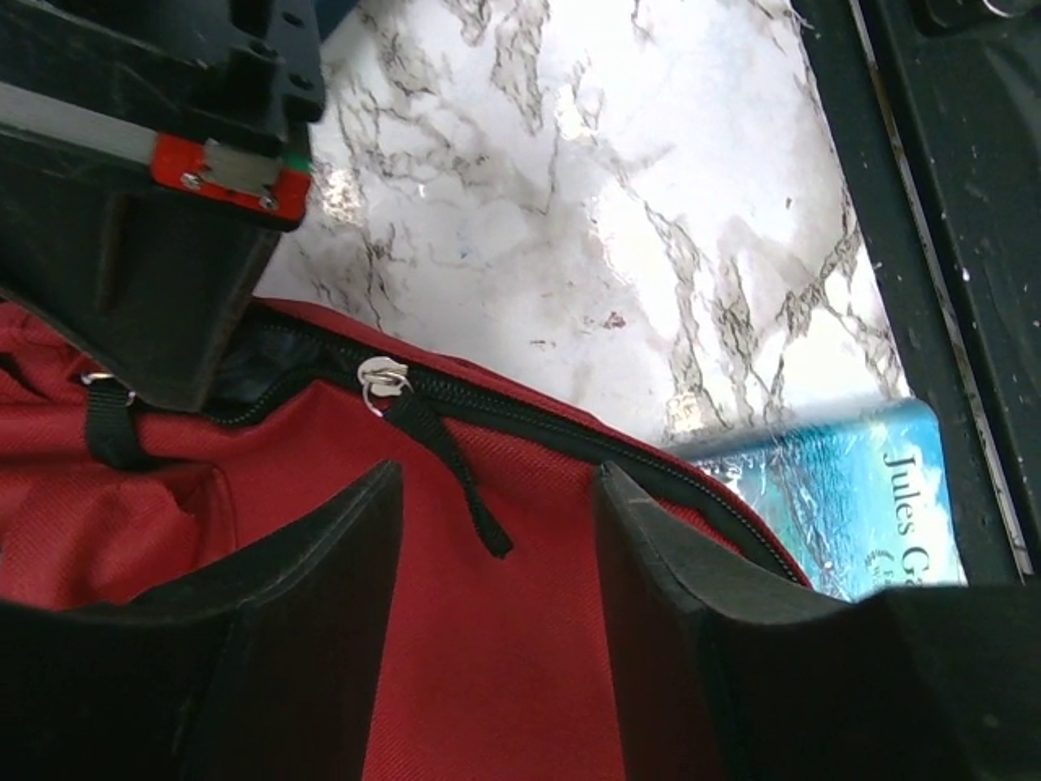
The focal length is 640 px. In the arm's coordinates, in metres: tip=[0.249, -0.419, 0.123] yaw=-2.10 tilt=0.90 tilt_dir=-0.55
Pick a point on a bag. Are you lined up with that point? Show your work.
Bag: pixel (496, 671)
Where the gripper would land if lowered straight down: (498, 471)
Error right in the image ≈ -0.002 m
Error up in the image ≈ -0.060 m
Image right, in the arm's axes = (cos(yaw), sin(yaw)) = (cos(-2.10), sin(-2.10)) = (-0.505, -0.863)
Image up, in the arm's axes = (-sin(yaw), cos(yaw)) = (0.863, -0.505)
Move = error right · image right + error up · image up = -0.002 · (-0.505, -0.863) + (-0.060) · (0.863, -0.505) = (-0.051, 0.032) m
New position = tip + move = (0.249, -0.419) + (-0.051, 0.032) = (0.198, -0.387) m
Length of the move = √((-0.051)² + 0.032²) = 0.060 m
Lined up (within 0.02 m)? 0.060 ≥ 0.02, so no
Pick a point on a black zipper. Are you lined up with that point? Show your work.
Black zipper: pixel (461, 399)
Where the gripper would land if lowered straight down: (498, 471)
Error right in the image ≈ -0.010 m
Error up in the image ≈ 0.019 m
Image right, in the arm's axes = (cos(yaw), sin(yaw)) = (cos(-2.10), sin(-2.10)) = (-0.505, -0.863)
Image up, in the arm's axes = (-sin(yaw), cos(yaw)) = (0.863, -0.505)
Move = error right · image right + error up · image up = -0.010 · (-0.505, -0.863) + 0.019 · (0.863, -0.505) = (0.021, -0.001) m
New position = tip + move = (0.249, -0.419) + (0.021, -0.001) = (0.270, -0.420) m
Length of the move = √(0.021² + (-0.001)²) = 0.021 m
Lined up (within 0.02 m)? 0.021 ≥ 0.02, so no
